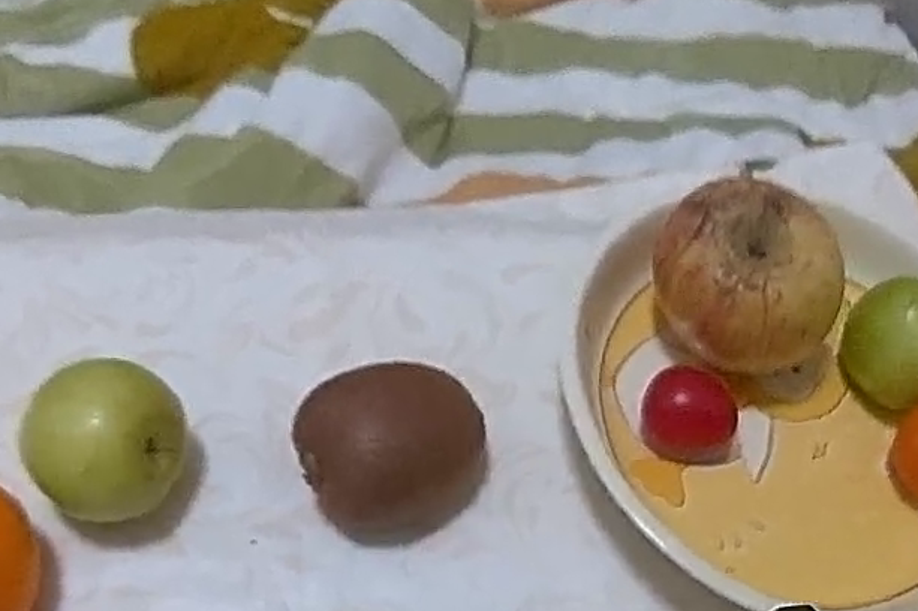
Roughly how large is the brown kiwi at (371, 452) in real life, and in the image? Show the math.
Real span ≈ 6.1 cm
Edge pixels: (299, 464), (486, 433)
Apparent span = √((486 − 299)² + (464 − 433)²) = 190 px
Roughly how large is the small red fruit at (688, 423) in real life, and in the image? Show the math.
Real span ≈ 3.3 cm
Edge pixels: (688, 367), (688, 463)
Apparent span = 463 − 367 = 96 px
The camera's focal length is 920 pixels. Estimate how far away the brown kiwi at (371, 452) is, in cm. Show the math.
Distance = focal length × real span ÷ apparent span = 920 × 6.1 ÷ 190 = 29.5 cm
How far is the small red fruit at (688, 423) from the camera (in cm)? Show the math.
Distance = focal length × real span ÷ apparent span = 920 × 3.3 ÷ 96 = 31.6 cm
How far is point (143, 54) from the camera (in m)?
0.734
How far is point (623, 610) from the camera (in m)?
0.286
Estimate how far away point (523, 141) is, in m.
0.711
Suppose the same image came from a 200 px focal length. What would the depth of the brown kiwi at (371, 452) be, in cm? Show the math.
Distance = focal length × real span ÷ apparent span = 200 × 6.1 ÷ 190 = 6.4 cm
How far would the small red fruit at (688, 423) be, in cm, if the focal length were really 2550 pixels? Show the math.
Distance = focal length × real span ÷ apparent span = 2550 × 3.3 ÷ 96 = 87.7 cm
